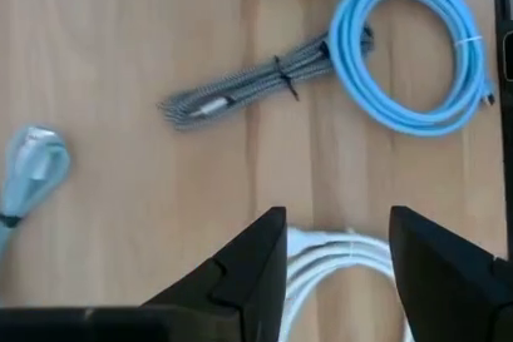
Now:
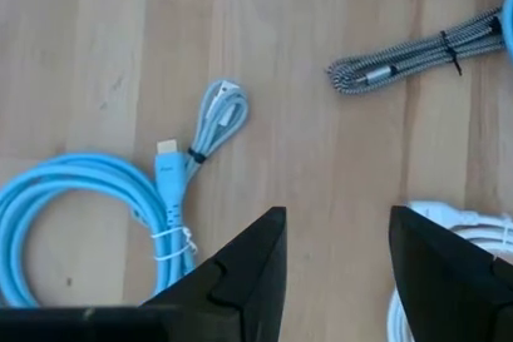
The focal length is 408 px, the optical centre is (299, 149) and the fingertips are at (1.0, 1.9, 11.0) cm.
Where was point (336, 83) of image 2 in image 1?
[170, 119]
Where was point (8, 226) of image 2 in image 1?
out of view
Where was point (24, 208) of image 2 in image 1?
out of view
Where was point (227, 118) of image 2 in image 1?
[43, 170]
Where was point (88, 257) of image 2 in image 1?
out of view
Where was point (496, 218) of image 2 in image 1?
[342, 234]
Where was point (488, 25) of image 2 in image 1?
[318, 49]
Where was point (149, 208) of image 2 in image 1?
out of view
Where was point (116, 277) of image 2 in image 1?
out of view
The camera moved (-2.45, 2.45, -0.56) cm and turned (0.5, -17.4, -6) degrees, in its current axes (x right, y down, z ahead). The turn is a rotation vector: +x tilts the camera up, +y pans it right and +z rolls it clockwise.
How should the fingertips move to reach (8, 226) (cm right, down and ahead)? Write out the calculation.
Match in image 1: out of view, so can't triangulate
Depth by eye ≈ 26.0 cm
Right of the camera ≈ -18.8 cm
Down from the camera ≈ 5.0 cm
Offset = (right, down, depth) - fingertips = (-18.8, 5.0, 26.0) - (1.0, 1.9, 11.0) = (-19.8, 3.1, 15.0) cm
Between the fingers? no
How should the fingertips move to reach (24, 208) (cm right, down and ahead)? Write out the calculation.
Match in image 1: out of view, so can't triangulate
Depth by eye ≈ 26.1 cm
Right of the camera ≈ -17.8 cm
Down from the camera ≈ 3.8 cm
Offset = (right, down, depth) - fingertips = (-17.8, 3.8, 26.1) - (1.0, 1.9, 11.0) = (-18.8, 1.9, 15.1) cm
Between the fingers? no
